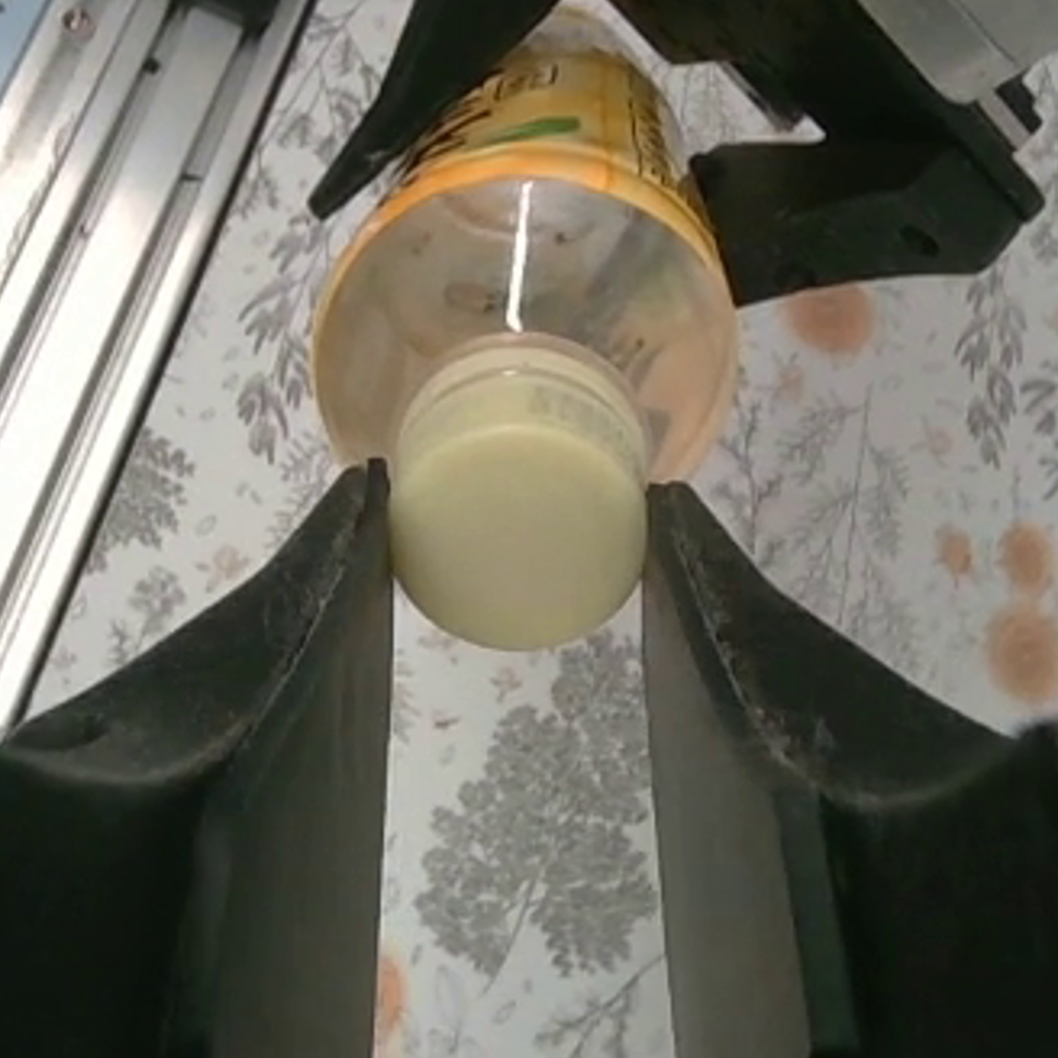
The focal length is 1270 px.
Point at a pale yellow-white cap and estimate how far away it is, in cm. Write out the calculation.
Position in the image: (517, 453)
Edge pixels: (519, 340), (519, 646)
Size in the image = 646 - 340 = 306 px
Real size ≈ 3.5 cm
Distance = focal length · real size / size in the image = 1270 · 3.5 / 306 = 14.5 cm
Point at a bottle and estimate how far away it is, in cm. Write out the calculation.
Position in the image: (546, 227)
Edge pixels: (365, 220), (708, 449)
Size in the image = √((708 - 365)² + (449 - 220)²) = 412 px
Real size ≈ 5.9 cm
Distance = focal length · real size / size in the image = 1270 · 5.9 / 412 = 18.2 cm
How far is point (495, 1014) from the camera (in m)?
0.436
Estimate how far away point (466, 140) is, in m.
0.194
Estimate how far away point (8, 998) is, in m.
0.041
